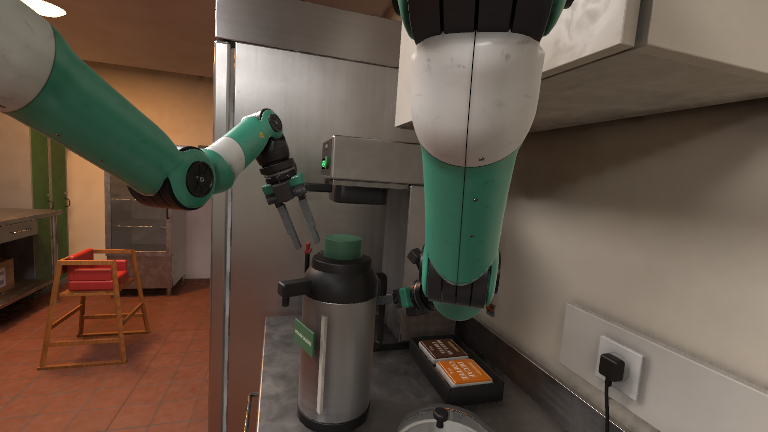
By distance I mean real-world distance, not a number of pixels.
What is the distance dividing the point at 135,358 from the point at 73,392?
0.420 meters

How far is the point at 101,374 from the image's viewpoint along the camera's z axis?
231.4 centimetres

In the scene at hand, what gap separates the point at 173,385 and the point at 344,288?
88.27 inches

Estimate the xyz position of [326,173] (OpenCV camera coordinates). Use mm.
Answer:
(-166, -123, 1016)

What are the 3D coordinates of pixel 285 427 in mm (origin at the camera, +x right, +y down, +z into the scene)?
(-199, 428, 711)

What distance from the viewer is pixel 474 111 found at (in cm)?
23.0

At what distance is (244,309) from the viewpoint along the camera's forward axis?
4.189ft

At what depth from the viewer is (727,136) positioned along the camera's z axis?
52.2 cm

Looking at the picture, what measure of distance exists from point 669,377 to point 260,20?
140.5 centimetres

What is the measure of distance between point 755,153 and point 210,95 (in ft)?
15.475

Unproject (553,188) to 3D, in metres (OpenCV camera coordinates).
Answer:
(0.408, -0.066, 0.846)

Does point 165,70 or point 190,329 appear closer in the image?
point 190,329

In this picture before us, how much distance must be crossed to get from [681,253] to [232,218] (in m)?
1.209

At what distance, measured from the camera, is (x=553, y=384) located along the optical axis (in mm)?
799

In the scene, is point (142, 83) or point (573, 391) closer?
point (573, 391)

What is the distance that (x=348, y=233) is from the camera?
135.3 cm

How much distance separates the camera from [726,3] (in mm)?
359

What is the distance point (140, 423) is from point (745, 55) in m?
2.636

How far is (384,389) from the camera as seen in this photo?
86.2cm

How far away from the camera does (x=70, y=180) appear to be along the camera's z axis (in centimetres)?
390.2

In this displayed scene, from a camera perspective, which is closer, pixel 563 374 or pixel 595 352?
pixel 595 352

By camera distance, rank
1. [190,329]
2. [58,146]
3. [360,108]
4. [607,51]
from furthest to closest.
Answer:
[58,146], [190,329], [360,108], [607,51]

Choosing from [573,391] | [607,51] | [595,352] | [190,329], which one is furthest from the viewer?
[190,329]
